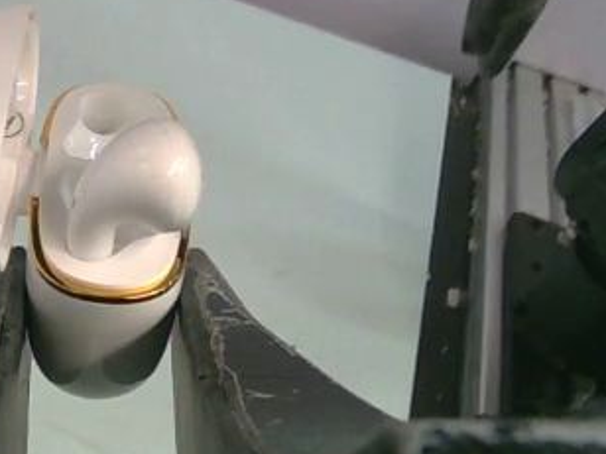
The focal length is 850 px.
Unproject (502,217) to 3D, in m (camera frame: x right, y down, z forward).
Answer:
(0.123, -0.008, 0.577)

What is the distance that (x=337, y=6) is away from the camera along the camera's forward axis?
2.391ft

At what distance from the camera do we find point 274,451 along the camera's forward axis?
6.7cm

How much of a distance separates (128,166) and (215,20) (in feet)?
1.88

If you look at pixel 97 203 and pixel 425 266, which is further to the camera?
pixel 425 266

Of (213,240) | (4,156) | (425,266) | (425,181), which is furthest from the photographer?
(425,181)

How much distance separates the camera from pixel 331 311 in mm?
469

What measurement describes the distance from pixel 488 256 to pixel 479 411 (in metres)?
0.12

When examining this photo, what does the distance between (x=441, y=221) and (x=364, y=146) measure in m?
0.07

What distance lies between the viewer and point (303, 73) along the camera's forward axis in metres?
0.63

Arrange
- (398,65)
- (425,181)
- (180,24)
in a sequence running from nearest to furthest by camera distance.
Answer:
(425,181) < (180,24) < (398,65)

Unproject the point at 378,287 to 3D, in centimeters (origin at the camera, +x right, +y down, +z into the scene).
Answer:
(3.9, 3.3, 49.5)

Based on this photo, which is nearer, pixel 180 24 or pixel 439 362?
pixel 439 362

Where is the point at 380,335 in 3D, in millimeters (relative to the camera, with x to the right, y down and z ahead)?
(38, 56, 469)

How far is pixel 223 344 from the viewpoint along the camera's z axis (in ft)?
0.33

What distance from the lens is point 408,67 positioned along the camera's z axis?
0.69m

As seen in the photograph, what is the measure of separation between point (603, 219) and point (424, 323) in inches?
4.79

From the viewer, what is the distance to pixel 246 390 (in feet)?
0.28

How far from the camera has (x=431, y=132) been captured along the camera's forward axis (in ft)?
2.07

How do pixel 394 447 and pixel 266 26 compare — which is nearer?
pixel 394 447

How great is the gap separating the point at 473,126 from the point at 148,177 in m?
0.60

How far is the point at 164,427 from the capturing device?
38.3 centimetres

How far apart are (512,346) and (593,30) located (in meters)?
0.34
